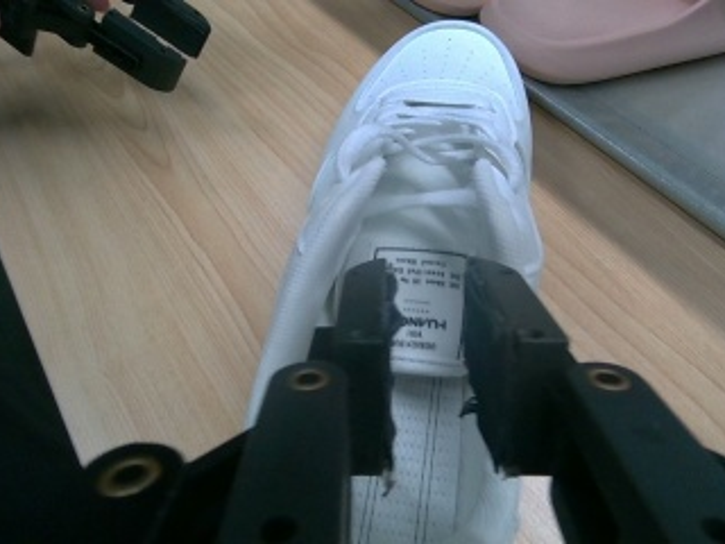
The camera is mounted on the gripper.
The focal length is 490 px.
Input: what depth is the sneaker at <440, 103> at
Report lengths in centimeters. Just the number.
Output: 19.5
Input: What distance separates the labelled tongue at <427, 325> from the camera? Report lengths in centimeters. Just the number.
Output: 17.1
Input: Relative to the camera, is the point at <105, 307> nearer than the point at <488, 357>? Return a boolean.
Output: false
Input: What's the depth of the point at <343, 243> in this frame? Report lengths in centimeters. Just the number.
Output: 14.0
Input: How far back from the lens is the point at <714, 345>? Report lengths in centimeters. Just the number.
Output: 21.1
